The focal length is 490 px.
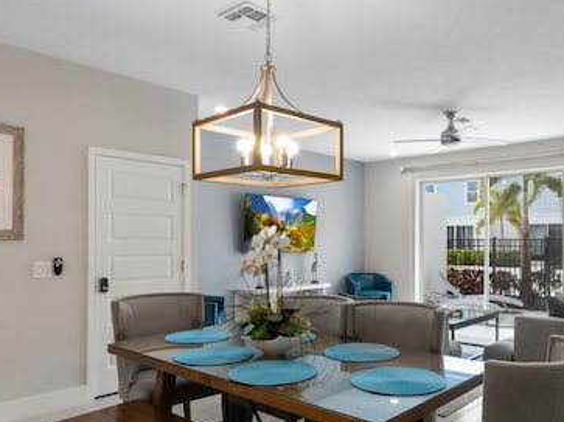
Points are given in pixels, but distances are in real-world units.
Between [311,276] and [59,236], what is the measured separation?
389 cm

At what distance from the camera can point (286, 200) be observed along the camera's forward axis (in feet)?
22.3

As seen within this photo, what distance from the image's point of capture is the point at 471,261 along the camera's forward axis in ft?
23.4

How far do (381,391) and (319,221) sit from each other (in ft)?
18.8

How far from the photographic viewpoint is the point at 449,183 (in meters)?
7.47

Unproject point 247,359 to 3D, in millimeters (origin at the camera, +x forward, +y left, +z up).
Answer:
(2201, 144, -673)

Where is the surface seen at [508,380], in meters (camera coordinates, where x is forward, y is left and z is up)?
(1.23, -0.62, -0.46)

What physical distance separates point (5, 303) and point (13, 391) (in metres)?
0.63

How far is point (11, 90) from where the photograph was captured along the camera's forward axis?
3.82 m

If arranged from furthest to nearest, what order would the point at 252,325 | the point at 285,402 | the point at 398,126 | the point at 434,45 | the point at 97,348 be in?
the point at 398,126 → the point at 97,348 → the point at 434,45 → the point at 252,325 → the point at 285,402

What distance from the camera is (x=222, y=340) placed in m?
2.61

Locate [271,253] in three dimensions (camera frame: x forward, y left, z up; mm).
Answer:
(2197, 37, -195)

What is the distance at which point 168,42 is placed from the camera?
11.8ft

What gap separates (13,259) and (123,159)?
113cm

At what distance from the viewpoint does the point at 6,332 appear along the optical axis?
370cm

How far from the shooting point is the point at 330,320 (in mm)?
2834

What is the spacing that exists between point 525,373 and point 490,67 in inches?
122

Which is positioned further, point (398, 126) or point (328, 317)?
point (398, 126)

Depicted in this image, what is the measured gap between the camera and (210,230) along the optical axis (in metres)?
6.07

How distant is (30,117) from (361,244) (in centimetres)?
542

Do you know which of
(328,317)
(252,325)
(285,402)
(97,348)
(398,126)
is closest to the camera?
(285,402)

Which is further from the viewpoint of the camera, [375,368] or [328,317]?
[328,317]

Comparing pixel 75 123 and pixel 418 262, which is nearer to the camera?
pixel 75 123
